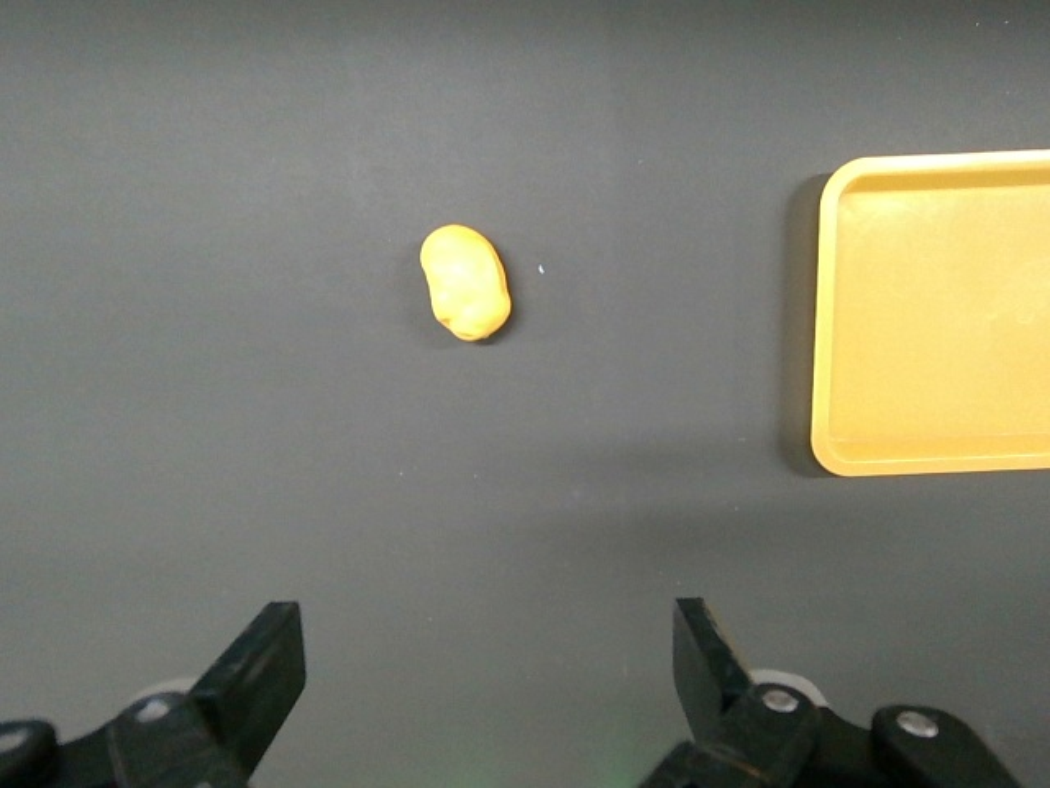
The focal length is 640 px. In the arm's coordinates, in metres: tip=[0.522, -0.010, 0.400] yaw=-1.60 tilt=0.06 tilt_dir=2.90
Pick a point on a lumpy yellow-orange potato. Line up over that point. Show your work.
Lumpy yellow-orange potato: pixel (465, 271)
Spot straight below the gripper: (524, 403)
Error right in the image ≈ -0.042 m
Error up in the image ≈ 0.112 m
Image right, in the arm's axes = (cos(yaw), sin(yaw)) = (cos(-1.60), sin(-1.60)) = (-0.029, -1.000)
Image up, in the arm's axes = (-sin(yaw), cos(yaw)) = (1.000, -0.029)
Move = error right · image right + error up · image up = -0.042 · (-0.029, -1.000) + 0.112 · (1.000, -0.029) = (0.113, 0.039) m
Target = tip + move = (0.522, -0.010) + (0.113, 0.039) = (0.635, 0.029) m
Length of the move = √(0.113² + 0.039²) = 0.120 m
Already lined up (within 0.02 m)? 0.120 ≥ 0.02, so no
